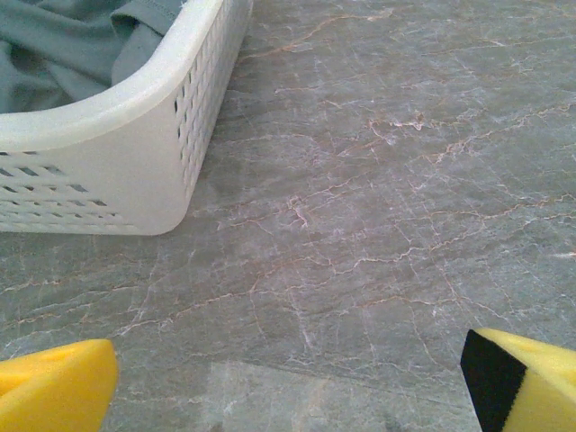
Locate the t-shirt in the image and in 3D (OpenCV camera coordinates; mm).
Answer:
(63, 45), at (-134, -104, 213)

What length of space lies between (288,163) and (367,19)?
211mm

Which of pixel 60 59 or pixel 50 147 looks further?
pixel 60 59

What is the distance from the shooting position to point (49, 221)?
0.175 meters

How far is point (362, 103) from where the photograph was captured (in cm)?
26.1

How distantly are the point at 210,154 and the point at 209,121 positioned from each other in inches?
0.85

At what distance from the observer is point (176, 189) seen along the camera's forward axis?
0.174 m

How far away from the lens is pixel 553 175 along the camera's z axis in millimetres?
206

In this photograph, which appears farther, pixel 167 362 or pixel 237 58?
pixel 237 58

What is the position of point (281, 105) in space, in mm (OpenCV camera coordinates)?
(-2, -83, 266)

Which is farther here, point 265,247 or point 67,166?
point 265,247

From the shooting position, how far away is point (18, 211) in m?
0.161

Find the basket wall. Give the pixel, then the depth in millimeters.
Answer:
(135, 153), 122 millimeters

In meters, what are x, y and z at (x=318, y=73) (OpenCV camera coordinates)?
(0.028, -0.118, 0.289)

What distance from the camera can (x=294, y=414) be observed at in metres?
0.141

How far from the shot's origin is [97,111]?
97mm

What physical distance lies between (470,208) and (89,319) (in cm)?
20.8

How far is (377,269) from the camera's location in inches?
6.98

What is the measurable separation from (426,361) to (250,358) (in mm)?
75
